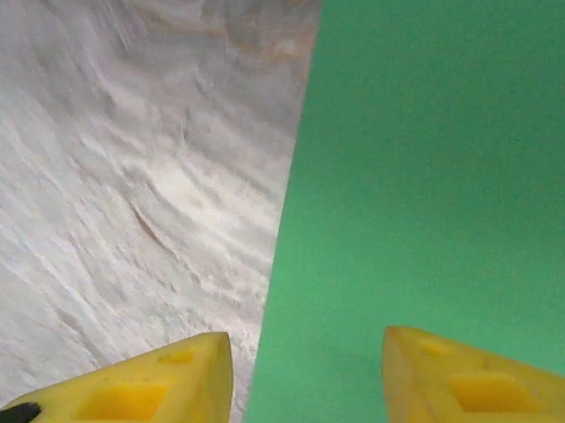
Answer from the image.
**Question:** left/right + up/down from the gripper's centerline to the paper at x=491, y=62
a. left 2.2 inches / down 1.6 inches
b. right 2.2 inches / down 1.6 inches
c. left 2.2 inches / up 1.6 inches
d. right 2.2 inches / up 1.6 inches
**Answer:** d

